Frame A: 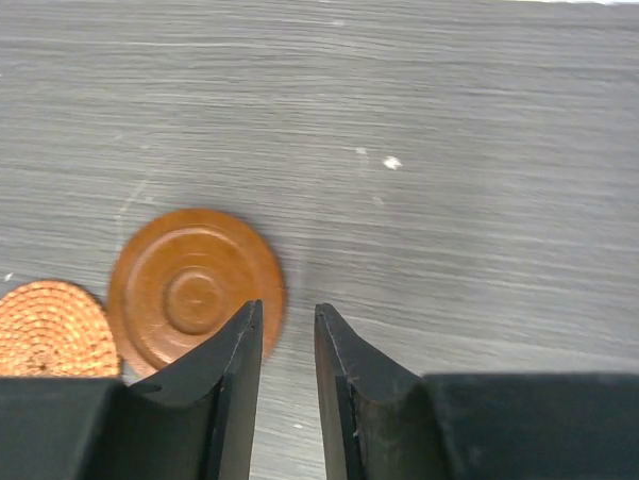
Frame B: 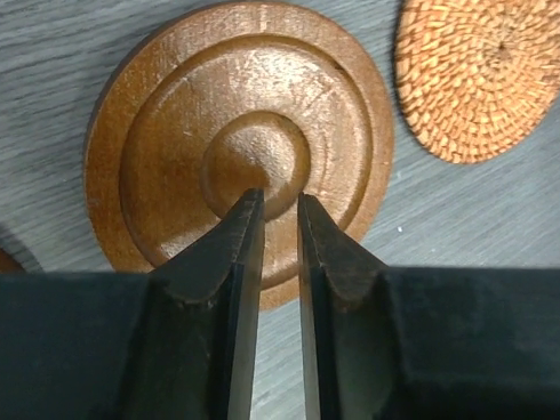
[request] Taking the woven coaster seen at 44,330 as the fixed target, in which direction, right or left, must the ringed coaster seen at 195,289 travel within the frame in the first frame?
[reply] left
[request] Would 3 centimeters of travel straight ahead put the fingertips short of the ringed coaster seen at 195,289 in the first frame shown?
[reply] yes
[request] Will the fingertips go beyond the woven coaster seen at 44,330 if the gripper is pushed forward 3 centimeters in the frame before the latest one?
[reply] no
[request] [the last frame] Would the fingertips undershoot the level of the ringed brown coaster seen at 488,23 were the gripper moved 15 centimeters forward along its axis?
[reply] no
